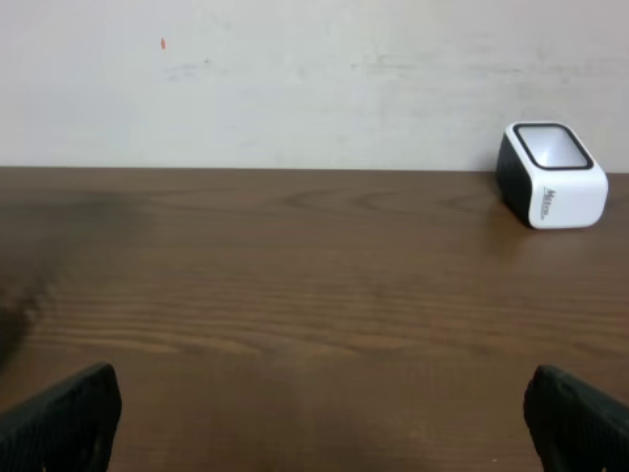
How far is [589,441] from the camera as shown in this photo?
7.2 centimetres

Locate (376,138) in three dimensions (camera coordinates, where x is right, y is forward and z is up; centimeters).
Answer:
(8.7, 59.2, 13.6)

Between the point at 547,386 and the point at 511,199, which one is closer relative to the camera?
the point at 547,386

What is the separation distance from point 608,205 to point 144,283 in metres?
0.550

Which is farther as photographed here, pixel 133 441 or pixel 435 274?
pixel 435 274

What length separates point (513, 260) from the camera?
425 millimetres

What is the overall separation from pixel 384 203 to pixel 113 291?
31.7 centimetres

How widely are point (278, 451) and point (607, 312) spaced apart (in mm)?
298

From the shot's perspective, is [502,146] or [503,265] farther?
[502,146]

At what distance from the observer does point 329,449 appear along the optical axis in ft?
0.845

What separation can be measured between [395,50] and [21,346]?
1.641 ft

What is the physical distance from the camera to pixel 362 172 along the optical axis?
2.005 feet

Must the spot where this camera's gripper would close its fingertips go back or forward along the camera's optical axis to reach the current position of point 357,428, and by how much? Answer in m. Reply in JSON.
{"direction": "forward", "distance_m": 0.174}

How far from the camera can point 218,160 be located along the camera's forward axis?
2.019 feet

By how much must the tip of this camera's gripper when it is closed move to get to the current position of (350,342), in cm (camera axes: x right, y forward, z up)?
(2.8, 23.7, -5.0)

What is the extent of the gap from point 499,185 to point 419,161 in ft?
0.380

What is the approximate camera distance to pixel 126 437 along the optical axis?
26.6 cm

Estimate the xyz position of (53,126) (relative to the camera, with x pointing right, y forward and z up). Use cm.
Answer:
(-36.6, 59.8, 15.3)

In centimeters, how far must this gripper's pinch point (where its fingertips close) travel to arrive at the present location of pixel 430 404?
21.9

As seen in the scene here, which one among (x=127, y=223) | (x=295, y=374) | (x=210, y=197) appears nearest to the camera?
(x=295, y=374)

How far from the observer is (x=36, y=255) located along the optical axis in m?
0.438

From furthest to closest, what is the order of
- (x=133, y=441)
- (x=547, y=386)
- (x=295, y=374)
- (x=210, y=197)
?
(x=210, y=197), (x=295, y=374), (x=133, y=441), (x=547, y=386)

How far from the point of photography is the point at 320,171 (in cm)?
61.7

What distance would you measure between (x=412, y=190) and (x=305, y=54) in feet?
0.725

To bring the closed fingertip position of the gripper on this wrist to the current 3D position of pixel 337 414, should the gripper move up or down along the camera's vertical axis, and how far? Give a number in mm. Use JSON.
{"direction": "down", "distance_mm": 83}

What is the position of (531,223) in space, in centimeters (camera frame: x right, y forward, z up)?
(24.3, 47.0, 1.4)

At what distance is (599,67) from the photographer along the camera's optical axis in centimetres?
53.5
